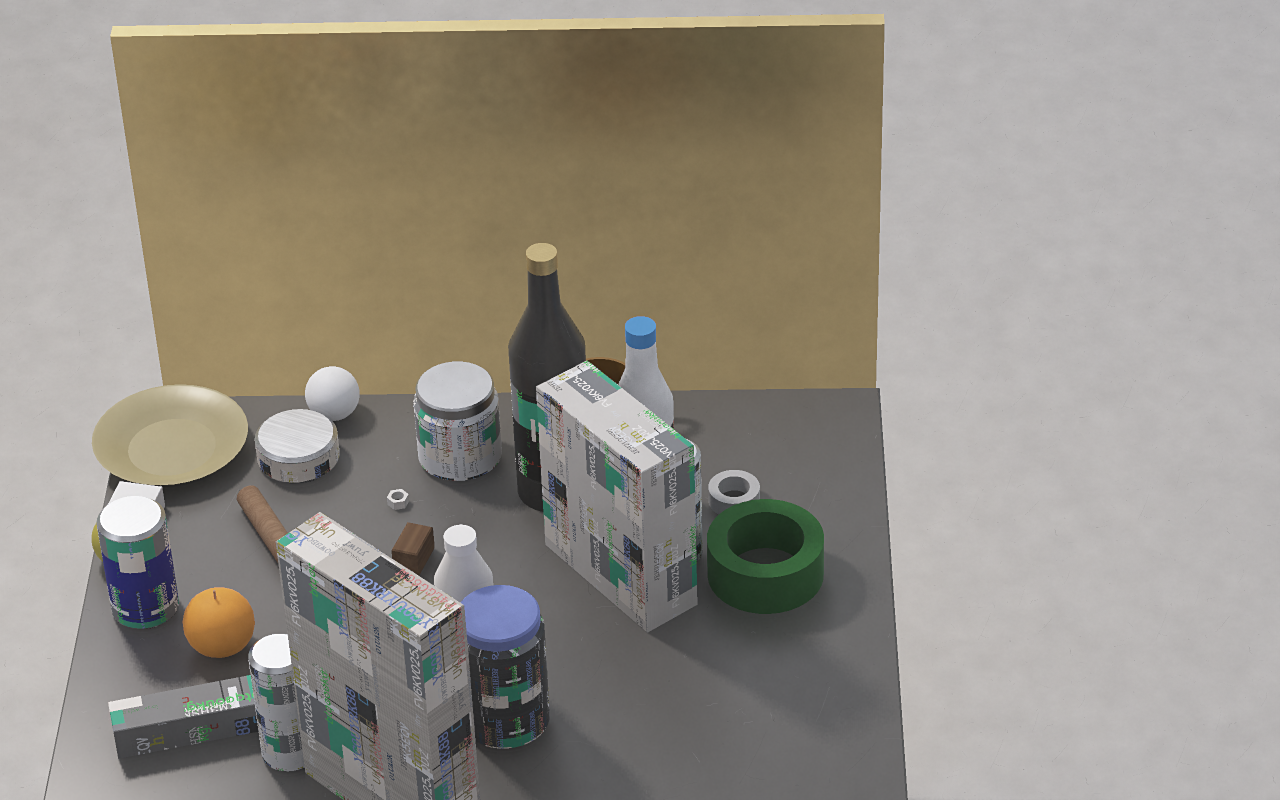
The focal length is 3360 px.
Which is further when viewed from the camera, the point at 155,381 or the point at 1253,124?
the point at 1253,124

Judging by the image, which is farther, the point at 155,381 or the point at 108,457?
the point at 155,381

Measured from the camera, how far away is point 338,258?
373.5 centimetres

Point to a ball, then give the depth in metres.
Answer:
[332, 393], 3.474 metres

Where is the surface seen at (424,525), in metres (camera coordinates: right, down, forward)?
(-0.217, 0.126, 3.382)

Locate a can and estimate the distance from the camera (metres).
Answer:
(297, 446), 3.428 metres

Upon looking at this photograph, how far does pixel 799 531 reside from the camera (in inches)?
129.93

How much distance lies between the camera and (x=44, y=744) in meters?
4.415

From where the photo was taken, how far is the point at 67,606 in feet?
15.153

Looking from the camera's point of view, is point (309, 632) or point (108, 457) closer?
point (309, 632)

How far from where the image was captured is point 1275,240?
204.12 inches

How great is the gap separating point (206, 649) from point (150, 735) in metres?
0.117

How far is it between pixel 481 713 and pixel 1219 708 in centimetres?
159.1

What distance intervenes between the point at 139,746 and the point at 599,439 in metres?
0.517

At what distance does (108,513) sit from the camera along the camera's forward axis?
322.4cm

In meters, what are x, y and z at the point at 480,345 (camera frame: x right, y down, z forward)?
(-0.181, -0.062, 3.812)

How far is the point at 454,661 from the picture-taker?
2.892m

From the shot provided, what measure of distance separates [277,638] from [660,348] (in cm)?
87.0

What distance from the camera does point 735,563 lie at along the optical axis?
10.681 ft
